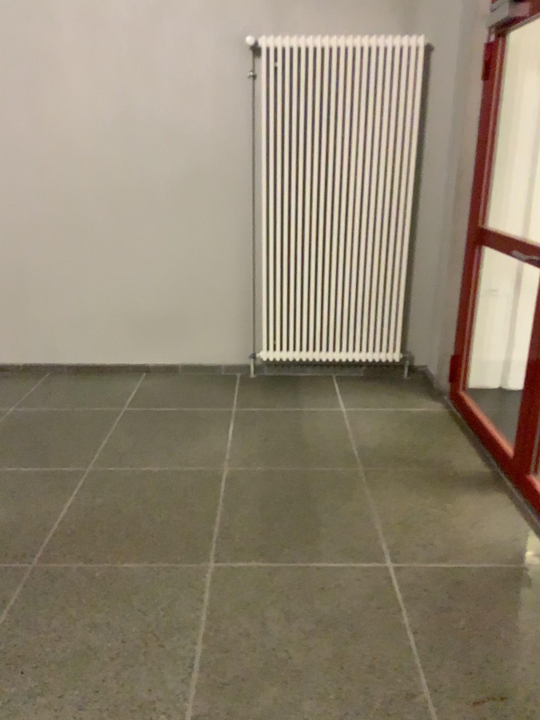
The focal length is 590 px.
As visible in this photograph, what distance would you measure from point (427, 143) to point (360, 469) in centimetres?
205

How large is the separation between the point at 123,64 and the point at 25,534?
2781 millimetres

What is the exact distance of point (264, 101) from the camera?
3.57 m

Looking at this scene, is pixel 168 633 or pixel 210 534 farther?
pixel 210 534

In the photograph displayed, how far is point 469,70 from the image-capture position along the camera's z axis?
3.25m

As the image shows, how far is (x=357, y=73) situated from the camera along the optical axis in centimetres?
351

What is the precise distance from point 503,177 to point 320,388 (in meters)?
1.71

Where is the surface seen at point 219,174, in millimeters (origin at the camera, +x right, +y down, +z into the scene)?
(-320, -1151, 3822)

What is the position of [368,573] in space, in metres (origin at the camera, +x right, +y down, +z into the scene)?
(0.37, 0.82, 2.18)

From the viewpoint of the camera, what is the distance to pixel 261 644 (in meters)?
1.86

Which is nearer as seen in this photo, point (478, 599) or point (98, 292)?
point (478, 599)

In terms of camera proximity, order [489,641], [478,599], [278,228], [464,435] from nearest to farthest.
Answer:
1. [489,641]
2. [478,599]
3. [464,435]
4. [278,228]

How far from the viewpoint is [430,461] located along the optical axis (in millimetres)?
2986

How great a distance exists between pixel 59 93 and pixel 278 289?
1.84 meters

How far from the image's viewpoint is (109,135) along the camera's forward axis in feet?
12.3

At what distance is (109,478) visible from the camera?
2.84 meters

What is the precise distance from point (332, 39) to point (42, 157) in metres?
1.95

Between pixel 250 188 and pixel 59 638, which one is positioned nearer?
pixel 59 638

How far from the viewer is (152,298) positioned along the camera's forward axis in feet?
13.4

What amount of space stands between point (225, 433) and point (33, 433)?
1.06 meters

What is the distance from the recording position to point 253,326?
4.12 metres

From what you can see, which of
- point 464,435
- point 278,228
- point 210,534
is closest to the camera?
point 210,534

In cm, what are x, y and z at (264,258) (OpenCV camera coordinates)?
(-3, -61, 387)
